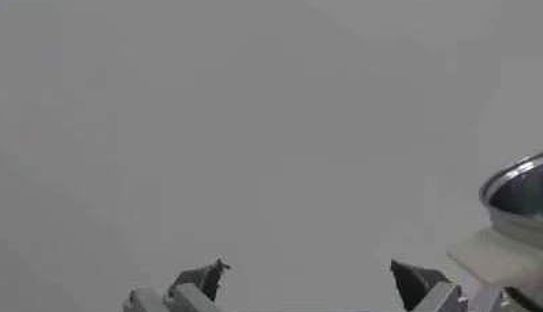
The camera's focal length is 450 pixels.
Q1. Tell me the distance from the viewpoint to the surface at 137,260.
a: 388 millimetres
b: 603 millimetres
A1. b

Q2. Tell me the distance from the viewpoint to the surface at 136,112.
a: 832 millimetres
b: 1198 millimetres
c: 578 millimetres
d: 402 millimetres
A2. c

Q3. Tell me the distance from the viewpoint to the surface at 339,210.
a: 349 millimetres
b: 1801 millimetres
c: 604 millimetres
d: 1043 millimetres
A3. c

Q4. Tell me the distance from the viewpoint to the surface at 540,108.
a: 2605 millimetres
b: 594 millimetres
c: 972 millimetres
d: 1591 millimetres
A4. b

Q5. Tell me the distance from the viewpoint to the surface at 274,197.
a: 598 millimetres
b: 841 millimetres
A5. a

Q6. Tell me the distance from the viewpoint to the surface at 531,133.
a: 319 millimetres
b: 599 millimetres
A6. b

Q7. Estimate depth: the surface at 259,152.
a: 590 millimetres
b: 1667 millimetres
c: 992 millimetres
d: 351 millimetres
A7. a

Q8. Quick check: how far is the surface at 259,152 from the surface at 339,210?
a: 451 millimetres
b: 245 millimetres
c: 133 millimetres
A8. c

